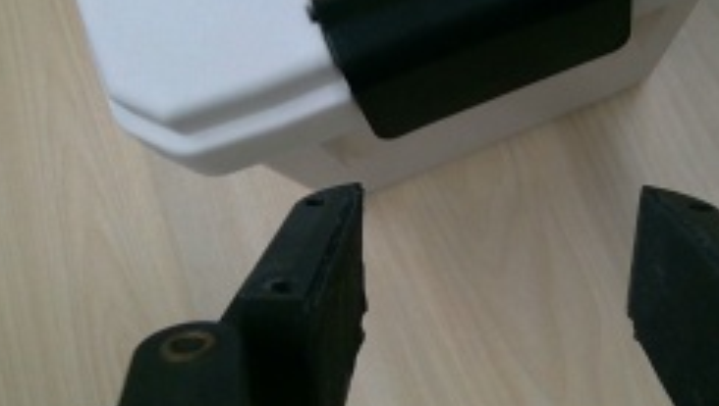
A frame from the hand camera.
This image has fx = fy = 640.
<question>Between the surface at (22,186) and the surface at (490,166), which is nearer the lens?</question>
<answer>The surface at (490,166).</answer>
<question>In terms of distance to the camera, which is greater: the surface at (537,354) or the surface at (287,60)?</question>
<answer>The surface at (537,354).</answer>
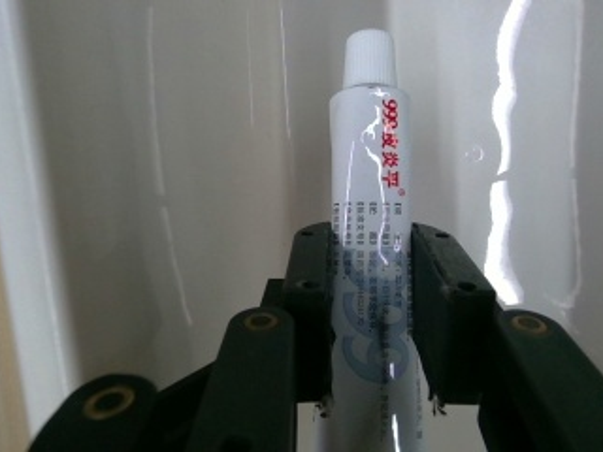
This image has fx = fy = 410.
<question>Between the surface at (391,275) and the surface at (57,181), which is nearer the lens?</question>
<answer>The surface at (391,275).</answer>
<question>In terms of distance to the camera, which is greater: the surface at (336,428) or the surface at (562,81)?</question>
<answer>The surface at (562,81).</answer>
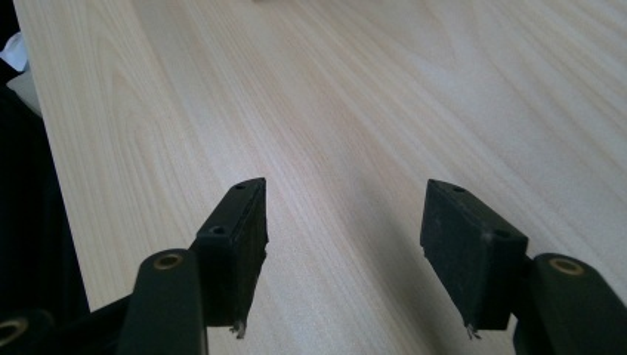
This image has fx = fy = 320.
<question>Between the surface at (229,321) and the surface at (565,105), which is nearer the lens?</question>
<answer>The surface at (229,321).</answer>
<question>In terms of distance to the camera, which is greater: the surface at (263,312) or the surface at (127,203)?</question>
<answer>The surface at (127,203).</answer>
